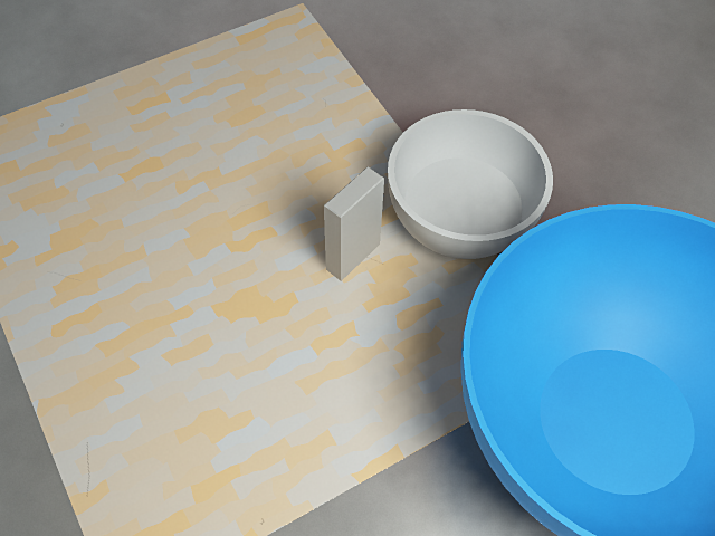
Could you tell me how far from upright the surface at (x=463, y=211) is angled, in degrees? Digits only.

90

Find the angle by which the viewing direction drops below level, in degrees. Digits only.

59

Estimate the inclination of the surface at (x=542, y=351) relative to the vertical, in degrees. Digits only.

59

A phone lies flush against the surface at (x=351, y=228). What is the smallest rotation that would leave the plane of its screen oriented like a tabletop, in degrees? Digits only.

90

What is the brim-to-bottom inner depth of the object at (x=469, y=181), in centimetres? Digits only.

3.6

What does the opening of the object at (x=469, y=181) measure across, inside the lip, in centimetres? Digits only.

10.0

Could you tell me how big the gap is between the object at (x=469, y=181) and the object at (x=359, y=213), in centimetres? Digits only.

1.2

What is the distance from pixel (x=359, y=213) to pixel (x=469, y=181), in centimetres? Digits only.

11.8

